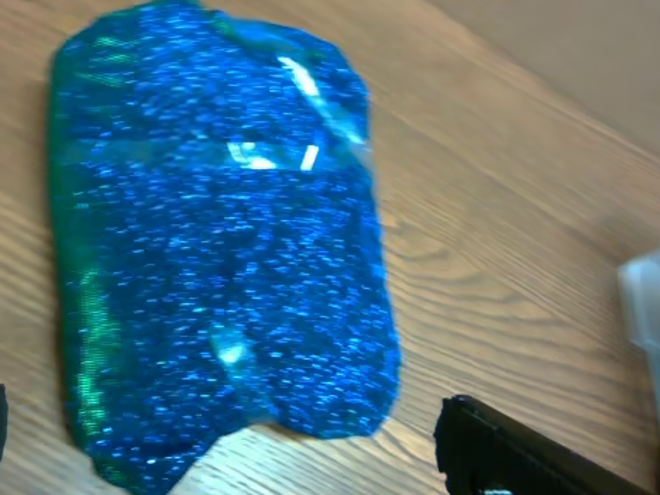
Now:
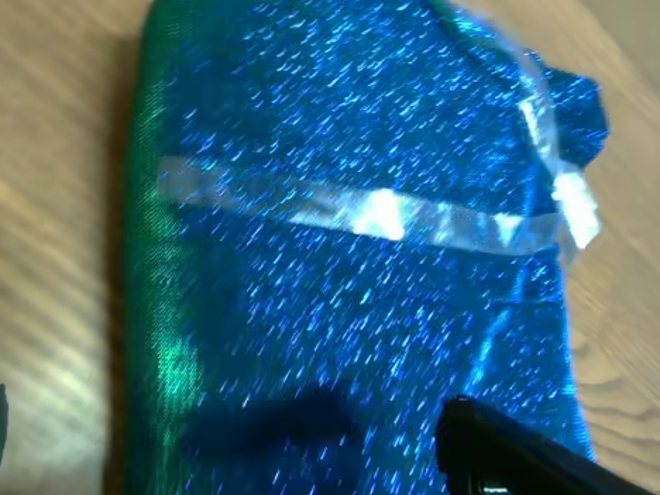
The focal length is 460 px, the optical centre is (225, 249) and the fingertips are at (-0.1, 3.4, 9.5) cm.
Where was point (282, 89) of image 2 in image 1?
[142, 94]
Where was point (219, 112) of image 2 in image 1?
[102, 111]
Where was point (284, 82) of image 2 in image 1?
[143, 90]
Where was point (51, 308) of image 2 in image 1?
[13, 245]
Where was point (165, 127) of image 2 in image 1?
[67, 123]
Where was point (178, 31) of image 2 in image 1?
[66, 70]
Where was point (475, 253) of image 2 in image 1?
[294, 172]
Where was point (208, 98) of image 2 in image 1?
[93, 104]
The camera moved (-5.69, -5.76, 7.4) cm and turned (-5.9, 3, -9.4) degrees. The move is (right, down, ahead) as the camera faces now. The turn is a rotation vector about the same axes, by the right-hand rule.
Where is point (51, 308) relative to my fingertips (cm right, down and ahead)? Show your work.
In image 1: (13, 245)
Lens distortion: small
With the camera's turn undone = (13, 245) rotated by (5.9, -3, 9.4) degrees = (-12, 159)
Parallax in y = 159 - 308 = -149 px
Pixels from centre = 159 - 249 = -90 px
Depth = (focal length * move down - pixels from centre * move ahead) / parallax = (460 * (-5.76) - (-90) * 7.4) / (-149) = (-2649.6 - (-666)) / (-149) = -1983.6 / (-149) = 13.3 cm
Right of the camera = (x - centre x) * depth / focal length = (51 - 225) * 13.3 / 460 = -5.0 cm
Down from the camera = (y - centre y) * depth / focal length = (308 - 249) * 13.3 / 460 = 1.7 cm
Offset = (right, down, depth) - fingertips = (-5.0, 1.7, 13.3) - (-0.1, 3.4, 9.5) = (-4.9, -1.7, 3.8) cm
Would the fingertips close on that exact spot? no
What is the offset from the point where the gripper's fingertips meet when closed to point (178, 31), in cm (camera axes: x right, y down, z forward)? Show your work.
In image 1: (66, 70)
Lens distortion: small
With the camera's turn undone = (66, 70) rotated by (5.9, -3, 9.4) degrees = (68, -19)
Parallax in x = 68 - 178 = -110 px
Pixels from centre = 68 - 225 = -157 px
Depth = (focal length * move right - pixels from centre * move ahead) / parallax = (460 * (-5.69) - (-157) * 7.4) / (-110) = (-2617.4 - (-1161.8)) / (-110) = -1455.6 / (-110) = 13.2 cm
Right of the camera = (x - centre x) * depth / focal length = (178 - 225) * 13.2 / 460 = -1.3 cm
Down from the camera = (y - centre y) * depth / focal length = (31 - 249) * 13.2 / 460 = -6.3 cm
Offset = (right, down, depth) - fingertips = (-1.3, -6.3, 13.2) - (-0.1, 3.4, 9.5) = (-1.2, -9.7, 3.7) cm
Would the fingertips close on that exact spot? no
